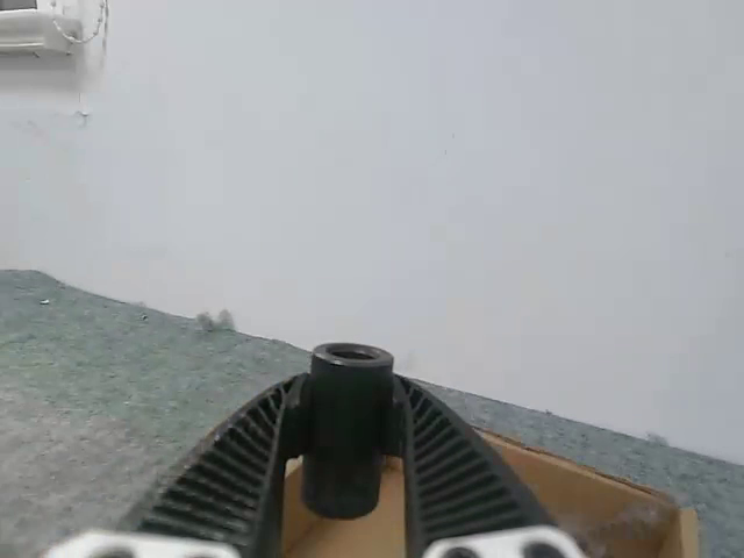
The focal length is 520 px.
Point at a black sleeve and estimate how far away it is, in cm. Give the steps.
Location: (347, 424)
Endpoints: (308, 427), (389, 435)
Apparent size = √((389 - 308)² + (435 - 427)²) = 81 px
True size ≈ 1.9 cm
Depth = focal length × true size / apparent size = 520 × 1.9 / 81 = 12.2 cm
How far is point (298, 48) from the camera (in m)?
0.402
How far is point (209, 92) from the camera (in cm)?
44.3
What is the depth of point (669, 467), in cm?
32.4
